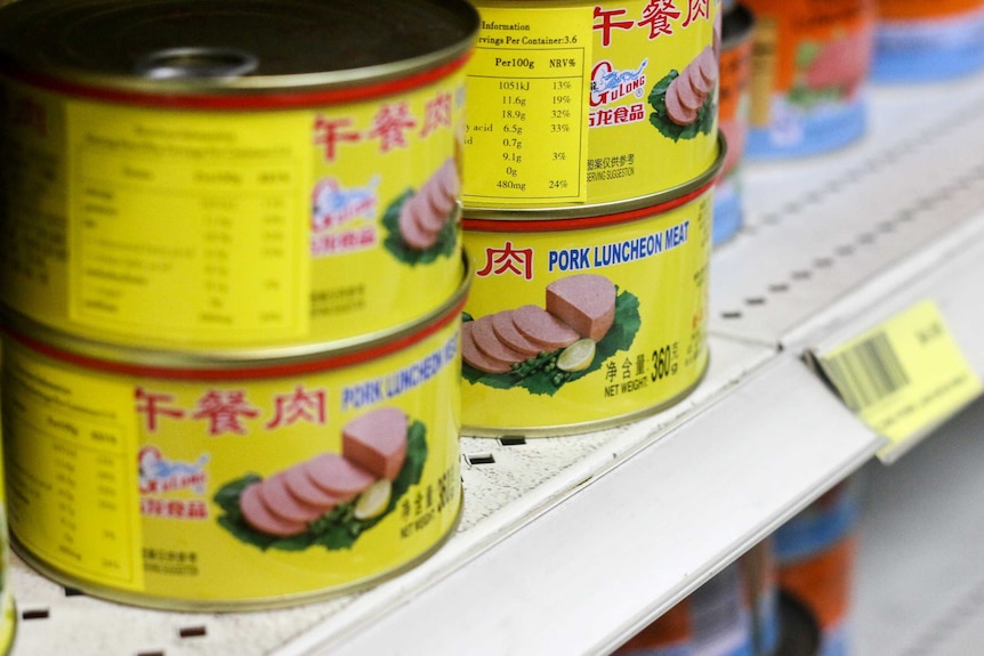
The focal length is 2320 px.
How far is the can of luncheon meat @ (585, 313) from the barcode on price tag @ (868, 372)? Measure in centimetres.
13.0 cm
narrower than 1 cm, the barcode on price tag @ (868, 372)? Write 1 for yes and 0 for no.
0
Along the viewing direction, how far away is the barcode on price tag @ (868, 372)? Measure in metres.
0.699 m
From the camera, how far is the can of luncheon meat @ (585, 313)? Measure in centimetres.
60.5 cm
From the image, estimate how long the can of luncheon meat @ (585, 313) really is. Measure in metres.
0.095 m
